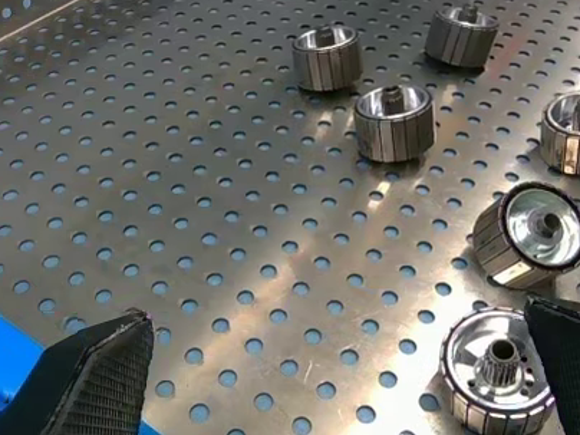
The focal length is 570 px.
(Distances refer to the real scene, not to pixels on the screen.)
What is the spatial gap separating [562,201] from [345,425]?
0.129 m

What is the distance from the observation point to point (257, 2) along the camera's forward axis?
41.2cm

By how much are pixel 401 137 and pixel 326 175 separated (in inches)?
1.64

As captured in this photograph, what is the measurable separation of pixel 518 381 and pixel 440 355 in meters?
0.027

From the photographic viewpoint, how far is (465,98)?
0.336 m

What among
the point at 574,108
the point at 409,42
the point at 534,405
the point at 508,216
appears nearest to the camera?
the point at 534,405

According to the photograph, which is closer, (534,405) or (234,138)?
(534,405)

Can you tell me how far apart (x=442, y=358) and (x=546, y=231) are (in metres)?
0.074

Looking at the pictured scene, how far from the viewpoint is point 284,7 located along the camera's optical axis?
40.6cm

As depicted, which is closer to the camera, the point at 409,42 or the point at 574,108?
the point at 574,108

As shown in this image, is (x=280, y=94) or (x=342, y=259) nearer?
(x=342, y=259)

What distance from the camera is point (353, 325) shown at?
0.750ft

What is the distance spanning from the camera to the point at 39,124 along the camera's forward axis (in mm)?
322

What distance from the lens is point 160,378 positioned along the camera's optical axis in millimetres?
212

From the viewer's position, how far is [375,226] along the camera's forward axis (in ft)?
0.877

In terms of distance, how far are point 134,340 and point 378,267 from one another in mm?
170

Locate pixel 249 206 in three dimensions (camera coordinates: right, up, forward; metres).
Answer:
(-0.020, 0.005, 0.276)

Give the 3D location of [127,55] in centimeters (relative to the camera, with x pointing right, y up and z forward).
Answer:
(-10.4, 10.4, 36.6)

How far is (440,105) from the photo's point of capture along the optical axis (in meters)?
0.333

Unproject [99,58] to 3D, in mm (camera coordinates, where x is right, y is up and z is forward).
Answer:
(-122, 102, 365)

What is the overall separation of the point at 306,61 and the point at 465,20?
0.101 metres

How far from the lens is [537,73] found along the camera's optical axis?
35.3 centimetres

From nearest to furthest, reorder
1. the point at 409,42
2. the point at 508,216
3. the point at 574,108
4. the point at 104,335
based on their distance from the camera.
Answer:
the point at 104,335 → the point at 508,216 → the point at 574,108 → the point at 409,42
